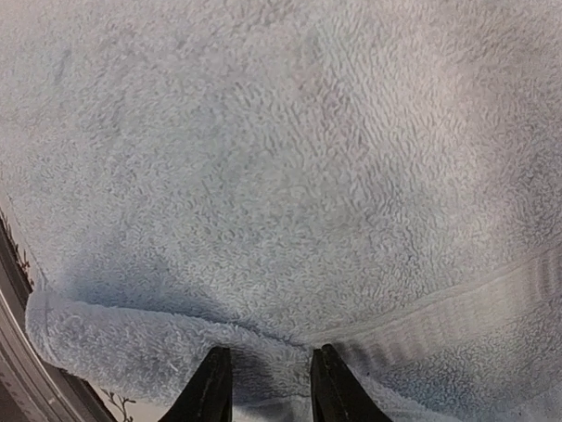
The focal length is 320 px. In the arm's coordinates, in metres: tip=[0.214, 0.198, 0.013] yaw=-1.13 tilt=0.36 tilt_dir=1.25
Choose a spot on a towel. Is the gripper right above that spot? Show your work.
Towel: pixel (276, 167)
Going straight down, the gripper lands at: (270, 359)
Error right in the picture ≈ 0.002 m
Error up in the picture ≈ 0.060 m
Picture right, in the arm's axes = (cos(yaw), sin(yaw)) = (cos(-1.13), sin(-1.13)) = (0.427, -0.904)
Picture up, in the arm's axes = (-sin(yaw), cos(yaw)) = (0.904, 0.427)
Move = error right × picture right + error up × picture up = 0.002 × (0.427, -0.904) + 0.060 × (0.904, 0.427) = (0.055, 0.024) m
New position = tip + move = (0.214, 0.198) + (0.055, 0.024) = (0.269, 0.222) m
Length of the move = √(0.055² + 0.024²) = 0.060 m
Lined up (within 0.02 m)? 0.060 ≥ 0.02, so no
